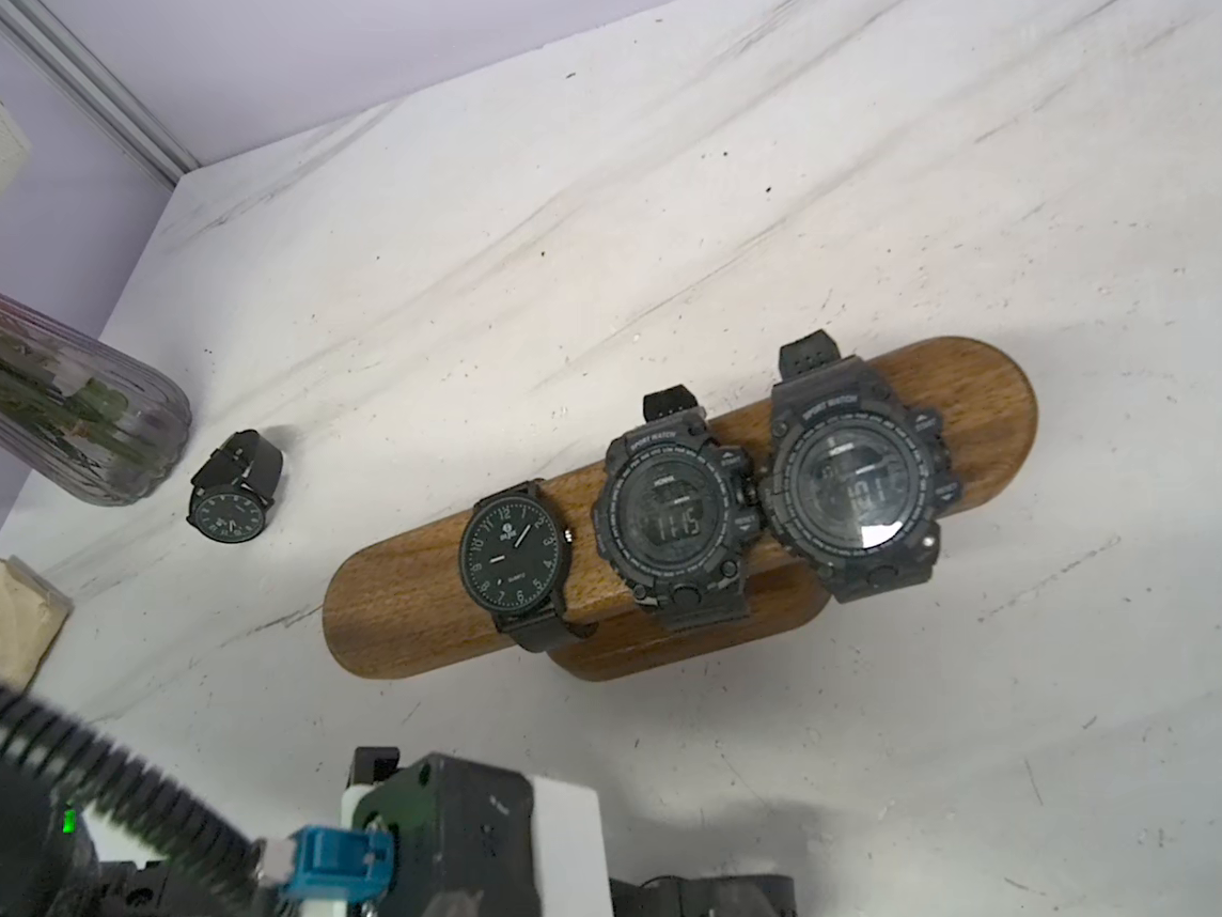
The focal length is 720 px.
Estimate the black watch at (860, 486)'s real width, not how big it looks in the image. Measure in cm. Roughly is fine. about 5 cm
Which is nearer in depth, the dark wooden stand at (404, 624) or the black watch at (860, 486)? the black watch
